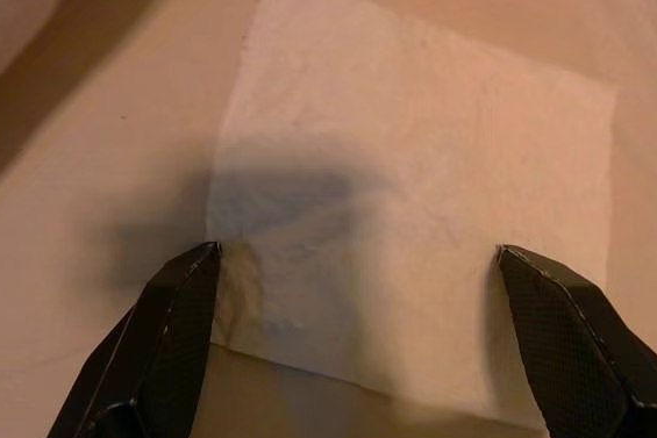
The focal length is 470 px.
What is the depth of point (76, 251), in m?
0.10
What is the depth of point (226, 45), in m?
0.11
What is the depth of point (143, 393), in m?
0.07
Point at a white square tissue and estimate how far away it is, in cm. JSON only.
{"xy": [391, 145], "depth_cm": 11.0}
